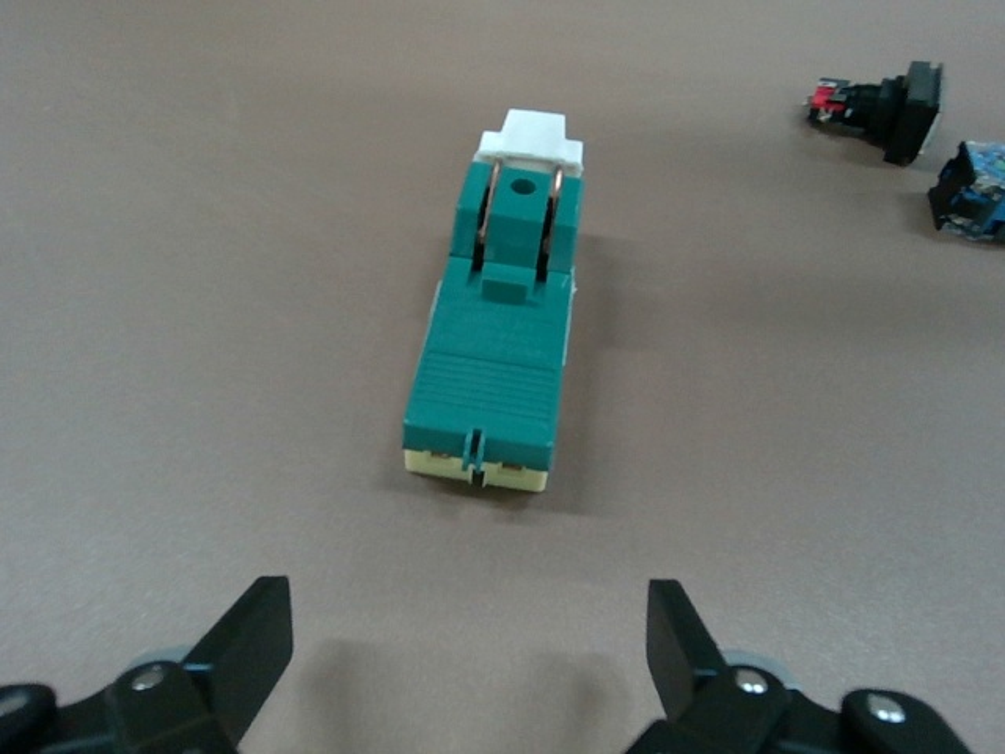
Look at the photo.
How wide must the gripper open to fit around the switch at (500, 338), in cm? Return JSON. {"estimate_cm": 4.4}
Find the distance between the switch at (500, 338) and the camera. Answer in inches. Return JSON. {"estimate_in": 7.4}
